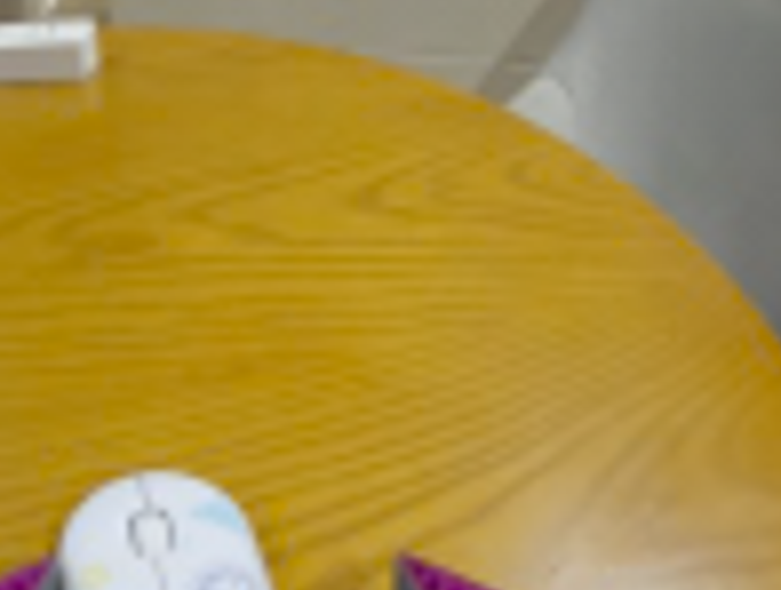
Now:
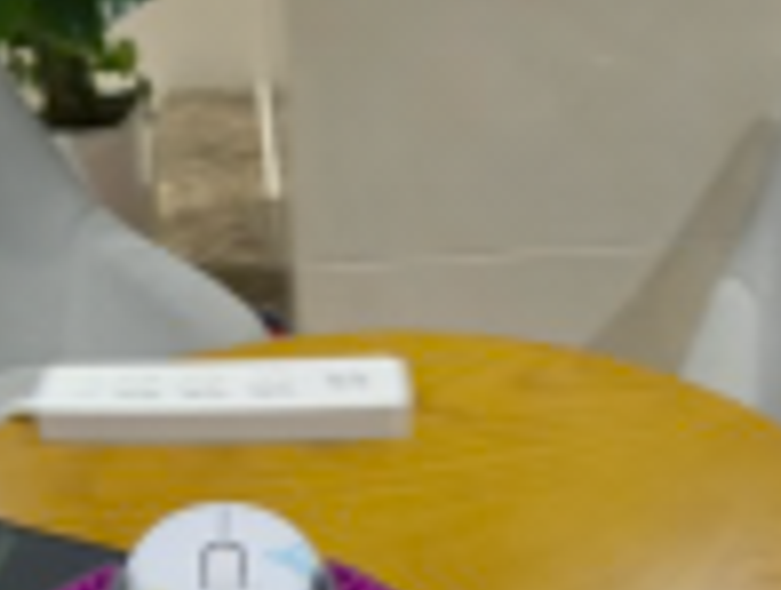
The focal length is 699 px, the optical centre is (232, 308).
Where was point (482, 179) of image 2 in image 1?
out of view
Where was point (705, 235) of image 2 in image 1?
[539, 60]
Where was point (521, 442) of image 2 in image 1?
[201, 89]
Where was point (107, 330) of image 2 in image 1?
out of view
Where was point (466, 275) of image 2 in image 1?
hidden
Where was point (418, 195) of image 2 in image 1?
out of view
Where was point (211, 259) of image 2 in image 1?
hidden
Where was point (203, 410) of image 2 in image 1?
out of view
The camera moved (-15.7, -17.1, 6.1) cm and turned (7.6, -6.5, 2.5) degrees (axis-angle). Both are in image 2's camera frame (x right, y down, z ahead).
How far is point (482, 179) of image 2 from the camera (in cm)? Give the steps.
In image 1: out of view, so can't triangulate
Estimated depth ≈ 85.6 cm
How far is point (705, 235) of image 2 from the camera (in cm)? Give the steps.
In image 1: (539, 60)
Lens distortion: too large to triangulate
Estimated depth ≈ 90.3 cm
